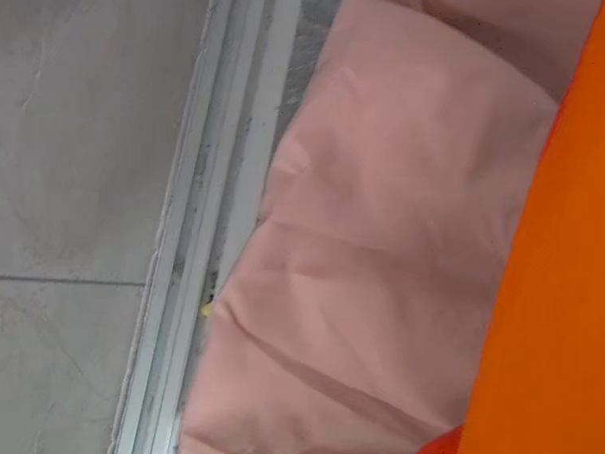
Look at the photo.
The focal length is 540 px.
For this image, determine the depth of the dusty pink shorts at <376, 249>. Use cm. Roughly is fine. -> 29
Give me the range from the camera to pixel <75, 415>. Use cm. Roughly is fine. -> 38
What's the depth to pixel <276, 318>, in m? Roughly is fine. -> 0.30
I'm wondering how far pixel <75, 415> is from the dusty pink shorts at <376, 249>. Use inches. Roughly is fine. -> 8
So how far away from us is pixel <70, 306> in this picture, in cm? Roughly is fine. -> 36
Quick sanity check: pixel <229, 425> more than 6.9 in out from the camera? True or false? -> True
